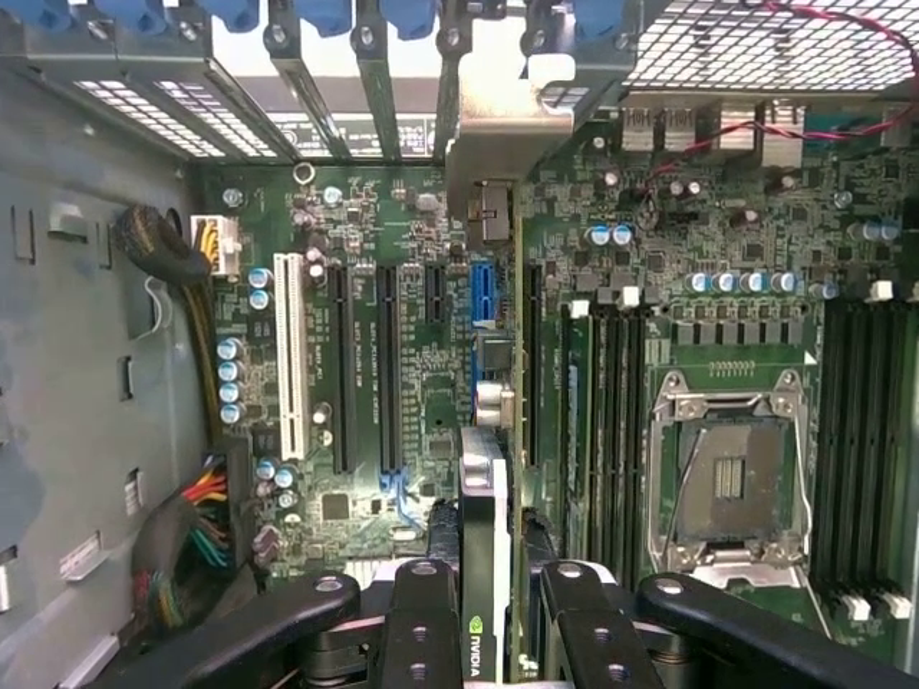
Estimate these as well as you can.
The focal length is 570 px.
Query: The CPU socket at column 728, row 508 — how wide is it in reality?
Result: Around 7.7cm.
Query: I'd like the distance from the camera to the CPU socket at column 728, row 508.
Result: Around 26.4cm.
